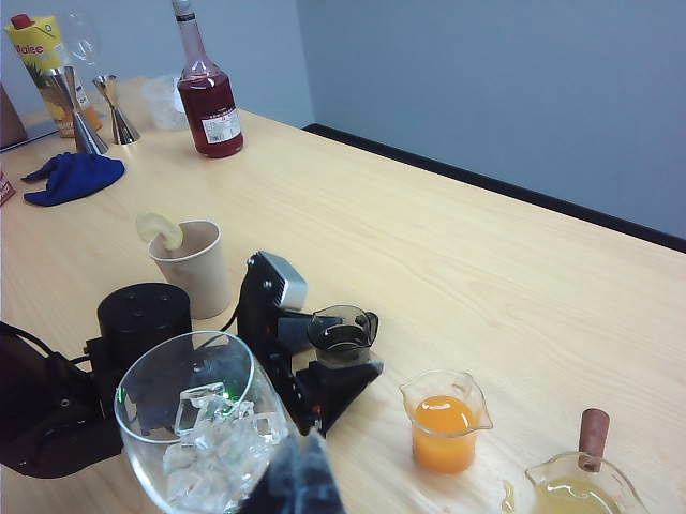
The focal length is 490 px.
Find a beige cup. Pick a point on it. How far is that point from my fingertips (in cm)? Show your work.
Where the fingertips would meet: at (303, 444), depth ≈ 9.6 cm
Beige cup: at (194, 267), depth ≈ 50.3 cm
Forward = object depth - fingertip depth = 50.3 - 9.6 = 40.7 cm
Right of the fingertips ≈ -15.0 cm
Down from the fingertips ≈ -2.5 cm
Straight-line distance = √(forward² + right² + down²) = √(40.7² + (-15.0)² + (-2.5)²) = 43.4 cm
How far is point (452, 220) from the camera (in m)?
0.663
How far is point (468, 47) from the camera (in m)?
1.897
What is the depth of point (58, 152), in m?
0.990
